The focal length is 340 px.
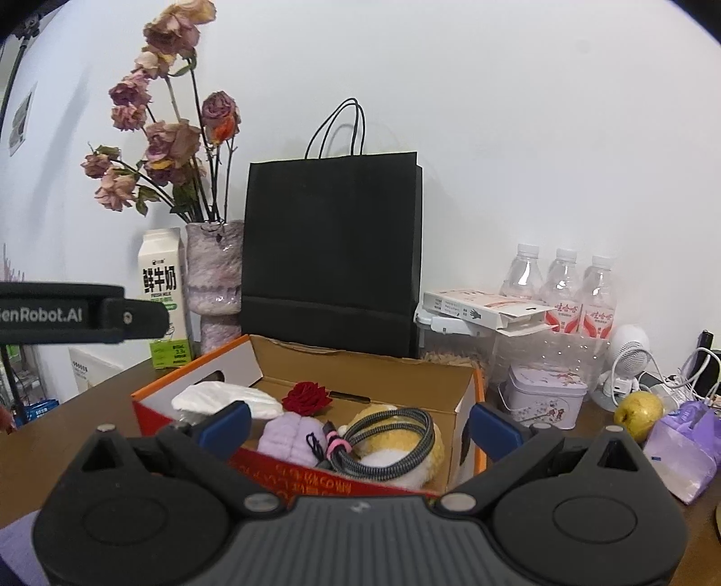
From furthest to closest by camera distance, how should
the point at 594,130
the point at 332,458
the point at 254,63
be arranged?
the point at 254,63 > the point at 594,130 > the point at 332,458

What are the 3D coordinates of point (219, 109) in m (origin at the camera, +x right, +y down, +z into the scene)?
(-0.183, -0.277, 0.338)

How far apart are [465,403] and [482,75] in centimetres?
49.0

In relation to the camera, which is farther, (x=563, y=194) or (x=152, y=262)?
(x=152, y=262)

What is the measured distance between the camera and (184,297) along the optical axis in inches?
19.59

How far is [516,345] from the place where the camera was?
437 mm

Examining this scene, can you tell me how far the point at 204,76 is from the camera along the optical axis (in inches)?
20.06

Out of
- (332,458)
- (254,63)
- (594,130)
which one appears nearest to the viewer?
(332,458)

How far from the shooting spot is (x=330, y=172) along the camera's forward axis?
1.320ft

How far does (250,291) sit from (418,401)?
0.284 m

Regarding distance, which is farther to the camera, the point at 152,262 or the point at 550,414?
the point at 152,262

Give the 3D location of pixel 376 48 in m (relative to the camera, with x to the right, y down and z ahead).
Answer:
(0.026, -0.467, 0.421)

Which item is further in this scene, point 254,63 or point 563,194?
point 254,63

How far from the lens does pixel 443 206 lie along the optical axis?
475 millimetres

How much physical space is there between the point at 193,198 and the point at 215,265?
0.116 metres

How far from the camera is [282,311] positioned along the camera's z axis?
1.525 ft

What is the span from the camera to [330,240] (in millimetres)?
423

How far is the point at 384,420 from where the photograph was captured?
30.5cm

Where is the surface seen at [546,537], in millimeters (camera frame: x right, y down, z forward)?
(31, 35, 41)

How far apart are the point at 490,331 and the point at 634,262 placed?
0.994 feet

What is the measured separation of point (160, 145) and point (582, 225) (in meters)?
0.618

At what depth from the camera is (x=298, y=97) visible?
0.483 meters

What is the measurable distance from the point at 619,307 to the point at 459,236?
0.967ft
